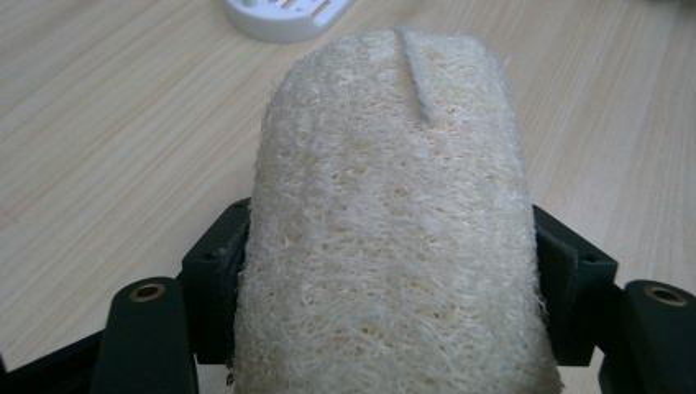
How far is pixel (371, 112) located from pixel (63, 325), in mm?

Roughly 145mm.

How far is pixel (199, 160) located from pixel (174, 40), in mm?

Roughly 80mm.

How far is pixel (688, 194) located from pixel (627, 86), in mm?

Roughly 66mm.

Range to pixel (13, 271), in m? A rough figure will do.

About 0.14m.

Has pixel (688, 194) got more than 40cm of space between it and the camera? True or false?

False

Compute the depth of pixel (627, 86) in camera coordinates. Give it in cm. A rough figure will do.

It's roughly 19cm from the lens.

